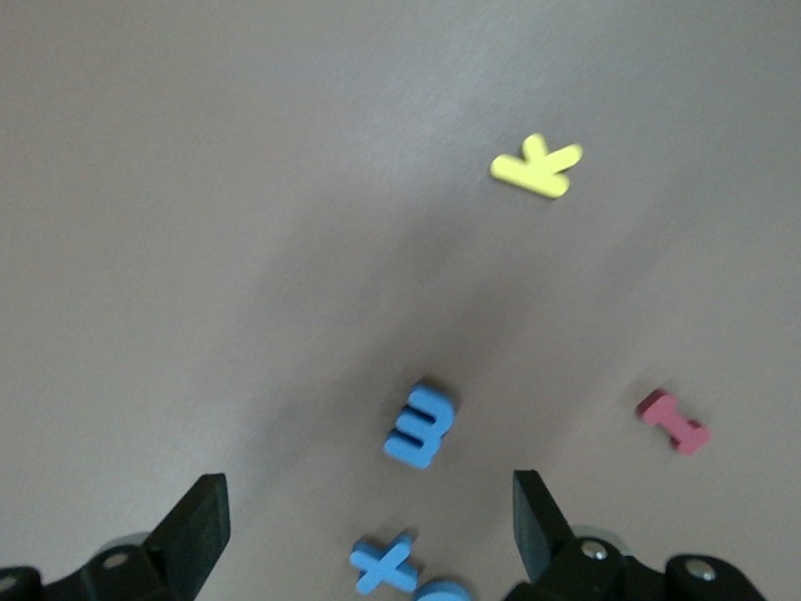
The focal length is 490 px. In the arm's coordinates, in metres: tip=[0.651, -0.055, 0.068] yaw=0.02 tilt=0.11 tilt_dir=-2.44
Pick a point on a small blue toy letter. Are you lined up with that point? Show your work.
Small blue toy letter: at (423, 422)
Going straight down, the gripper lands at: (392, 399)
Gap right in the picture: about 0.016 m
Gap up in the picture: about -0.008 m
Picture right, in the arm's axes = (cos(yaw), sin(yaw)) = (cos(0.02), sin(0.02)) = (1.000, 0.020)
Picture up, in the arm's axes = (-sin(yaw), cos(yaw)) = (-0.020, 1.000)
Move = gap right * picture right + gap up * picture up = 0.016 * (1.000, 0.020) + (-0.008) * (-0.020, 1.000) = (0.016, -0.008) m
Target = tip + move = (0.651, -0.055) + (0.016, -0.008) = (0.667, -0.063) m
Length of the move = sqrt(0.016^2 + (-0.008)^2) = 0.018 m
Lined up (within 0.02 m)? 0.018 < 0.02, so yes
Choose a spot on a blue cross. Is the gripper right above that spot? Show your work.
Blue cross: at (388, 566)
Going straight down, the gripper lands at: (392, 399)
Gap right in the picture: about -0.003 m
Gap up in the picture: about -0.088 m
Picture right, in the arm's axes = (cos(yaw), sin(yaw)) = (cos(0.02), sin(0.02)) = (1.000, 0.020)
Picture up, in the arm's axes = (-sin(yaw), cos(yaw)) = (-0.020, 1.000)
Move = gap right * picture right + gap up * picture up = -0.003 * (1.000, 0.020) + (-0.088) * (-0.020, 1.000) = (-0.001, -0.088) m
Target = tip + move = (0.651, -0.055) + (-0.001, -0.088) = (0.650, -0.143) m
Length of the move = sqrt((-0.001)^2 + (-0.088)^2) = 0.088 m
Lined up (within 0.02 m)? 0.088 >= 0.02, so no
